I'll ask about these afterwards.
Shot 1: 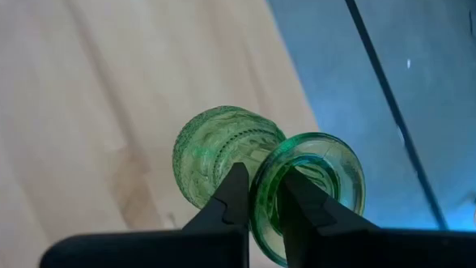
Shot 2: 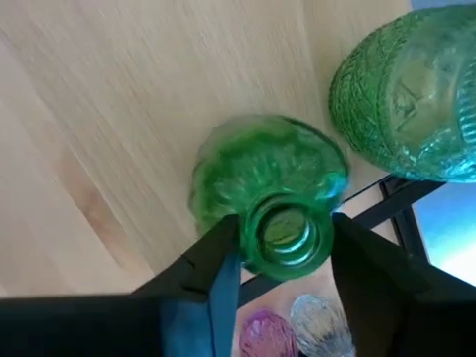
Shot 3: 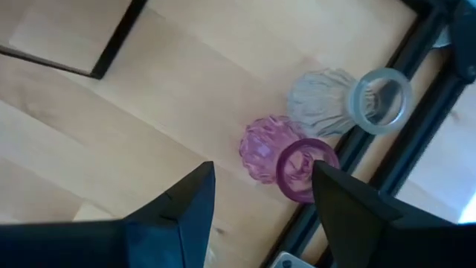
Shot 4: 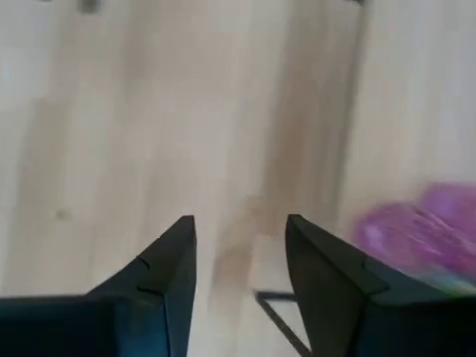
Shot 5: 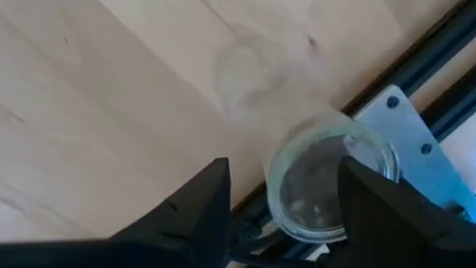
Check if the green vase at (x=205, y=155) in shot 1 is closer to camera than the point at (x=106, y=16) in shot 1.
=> yes
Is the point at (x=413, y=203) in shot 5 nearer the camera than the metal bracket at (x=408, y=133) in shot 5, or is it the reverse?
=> point at (x=413, y=203) in shot 5
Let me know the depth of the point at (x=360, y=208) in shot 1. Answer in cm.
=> 10.4
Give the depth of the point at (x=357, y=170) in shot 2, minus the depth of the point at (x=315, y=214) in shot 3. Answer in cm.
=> -5.3
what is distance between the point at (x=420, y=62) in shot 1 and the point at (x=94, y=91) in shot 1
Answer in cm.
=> 213.3
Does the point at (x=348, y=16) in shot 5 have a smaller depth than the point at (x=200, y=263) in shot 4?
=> yes
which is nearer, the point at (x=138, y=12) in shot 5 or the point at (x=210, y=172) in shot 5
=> point at (x=210, y=172) in shot 5
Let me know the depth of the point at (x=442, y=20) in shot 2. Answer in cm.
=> 11.2
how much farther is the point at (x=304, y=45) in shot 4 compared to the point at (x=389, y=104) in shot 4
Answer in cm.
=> 13.5
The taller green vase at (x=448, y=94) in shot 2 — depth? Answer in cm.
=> 10.4
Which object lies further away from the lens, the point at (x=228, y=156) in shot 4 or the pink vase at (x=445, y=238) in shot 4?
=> point at (x=228, y=156) in shot 4
